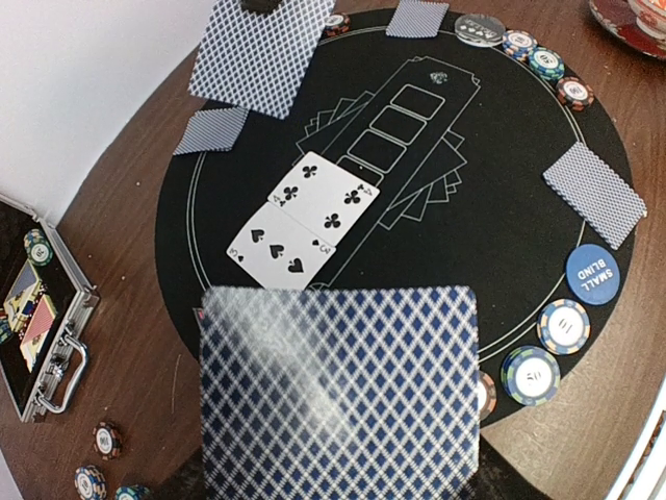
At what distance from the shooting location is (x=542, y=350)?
20.9 cm

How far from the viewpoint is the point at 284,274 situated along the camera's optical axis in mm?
284

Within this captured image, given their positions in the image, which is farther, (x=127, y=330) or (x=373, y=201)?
(x=127, y=330)

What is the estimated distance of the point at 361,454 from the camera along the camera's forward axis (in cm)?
6.2

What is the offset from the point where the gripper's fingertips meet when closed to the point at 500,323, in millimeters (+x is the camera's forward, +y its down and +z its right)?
(139, -8, 112)

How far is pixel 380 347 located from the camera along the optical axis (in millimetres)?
67

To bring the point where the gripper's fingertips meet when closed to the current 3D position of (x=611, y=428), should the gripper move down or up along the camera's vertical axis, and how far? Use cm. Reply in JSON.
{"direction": "down", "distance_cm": 7.1}

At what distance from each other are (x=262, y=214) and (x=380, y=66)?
0.207m

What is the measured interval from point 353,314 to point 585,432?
0.241 m

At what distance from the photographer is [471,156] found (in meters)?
0.280

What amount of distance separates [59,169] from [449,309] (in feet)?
1.867

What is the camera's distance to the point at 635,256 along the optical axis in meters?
0.219

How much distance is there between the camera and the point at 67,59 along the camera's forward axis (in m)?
0.322

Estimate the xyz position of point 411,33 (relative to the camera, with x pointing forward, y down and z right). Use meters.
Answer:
(0.349, -0.267, 0.082)

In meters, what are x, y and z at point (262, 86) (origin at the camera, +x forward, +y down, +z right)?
(0.186, -0.102, -0.047)

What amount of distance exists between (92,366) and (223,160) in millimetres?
272

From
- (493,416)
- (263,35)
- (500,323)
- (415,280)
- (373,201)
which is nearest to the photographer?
(263,35)

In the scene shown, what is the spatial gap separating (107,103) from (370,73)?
15.42 inches

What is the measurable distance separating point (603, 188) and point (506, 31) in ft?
0.737

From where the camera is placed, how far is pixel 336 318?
0.068 meters

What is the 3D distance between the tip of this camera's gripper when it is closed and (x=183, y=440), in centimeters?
24.3

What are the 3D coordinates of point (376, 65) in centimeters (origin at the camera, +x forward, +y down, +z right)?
(34.3, -21.4, 3.7)

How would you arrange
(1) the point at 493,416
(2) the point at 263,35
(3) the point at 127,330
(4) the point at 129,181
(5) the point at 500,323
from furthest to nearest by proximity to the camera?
1. (4) the point at 129,181
2. (3) the point at 127,330
3. (5) the point at 500,323
4. (1) the point at 493,416
5. (2) the point at 263,35

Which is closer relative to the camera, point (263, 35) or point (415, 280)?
point (263, 35)

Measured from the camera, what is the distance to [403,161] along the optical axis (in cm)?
29.4

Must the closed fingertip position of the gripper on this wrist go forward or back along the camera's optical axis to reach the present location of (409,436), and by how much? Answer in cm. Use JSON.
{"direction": "back", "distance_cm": 3.0}
